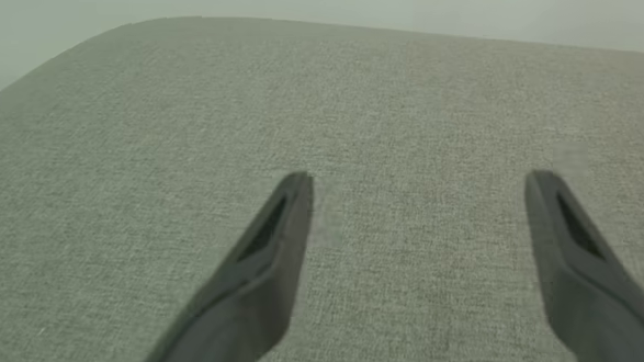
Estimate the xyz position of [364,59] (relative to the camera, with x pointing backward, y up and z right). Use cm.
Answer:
(-38.3, 8.8, 3.0)

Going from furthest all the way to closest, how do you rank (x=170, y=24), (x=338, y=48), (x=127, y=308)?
(x=170, y=24) > (x=338, y=48) > (x=127, y=308)

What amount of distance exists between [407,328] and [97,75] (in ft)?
0.979

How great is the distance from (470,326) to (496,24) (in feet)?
1.555

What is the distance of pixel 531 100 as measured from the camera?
0.319 metres

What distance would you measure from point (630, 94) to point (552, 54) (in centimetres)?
8.7

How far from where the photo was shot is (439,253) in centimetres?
22.2

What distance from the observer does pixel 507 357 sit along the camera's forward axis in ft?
0.604

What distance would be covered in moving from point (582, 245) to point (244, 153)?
0.224 metres

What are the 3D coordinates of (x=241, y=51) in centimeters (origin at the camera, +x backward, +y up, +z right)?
(-40.8, 9.7, -5.9)

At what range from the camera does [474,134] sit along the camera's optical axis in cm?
28.9

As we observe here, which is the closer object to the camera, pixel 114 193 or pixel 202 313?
pixel 202 313

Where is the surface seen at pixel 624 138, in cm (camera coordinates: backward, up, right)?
(-27.9, 2.4, 17.1)

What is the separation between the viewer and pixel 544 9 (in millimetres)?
561

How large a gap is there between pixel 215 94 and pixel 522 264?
21.8 centimetres

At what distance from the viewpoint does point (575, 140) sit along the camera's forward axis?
27.9cm

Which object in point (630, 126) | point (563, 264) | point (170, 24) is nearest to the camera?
point (563, 264)

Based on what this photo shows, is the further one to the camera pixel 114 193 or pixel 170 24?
pixel 170 24

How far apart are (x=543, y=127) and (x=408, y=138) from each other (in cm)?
8.0

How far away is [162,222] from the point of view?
0.253 m

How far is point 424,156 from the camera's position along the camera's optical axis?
0.901 ft

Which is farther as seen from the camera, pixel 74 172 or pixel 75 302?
pixel 74 172

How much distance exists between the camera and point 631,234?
0.726ft
